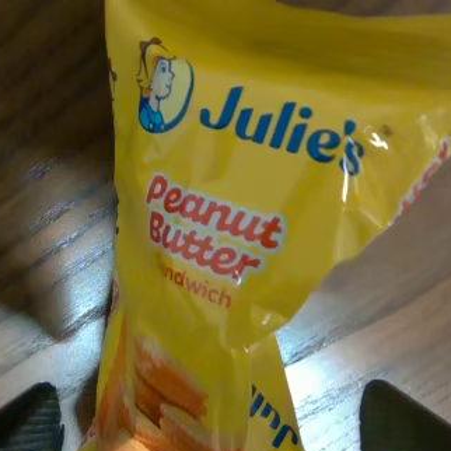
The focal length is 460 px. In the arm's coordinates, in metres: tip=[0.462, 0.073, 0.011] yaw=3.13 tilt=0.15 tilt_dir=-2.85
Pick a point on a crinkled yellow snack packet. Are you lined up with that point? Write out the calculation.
Crinkled yellow snack packet: at (297, 111)
Going straight down, the gripper lands at: (203, 417)
Offset right in the image ≈ 0.010 m
Offset up in the image ≈ 0.062 m
Image right, in the arm's axes = (cos(yaw), sin(yaw)) = (cos(3.13), sin(3.13)) = (-1.000, 0.012)
Image up, in the arm's axes = (-sin(yaw), cos(yaw)) = (-0.012, -1.000)
Move = offset right · image right + offset up · image up = 0.010 · (-1.000, 0.012) + 0.062 · (-0.012, -1.000) = (-0.011, -0.062) m
Target = tip + move = (0.462, 0.073) + (-0.011, -0.062) = (0.451, 0.011) m
Distance to move = √((-0.011)² + (-0.062)²) = 0.063 m
Lined up (within 0.02 m)? 0.063 ≥ 0.02, so no
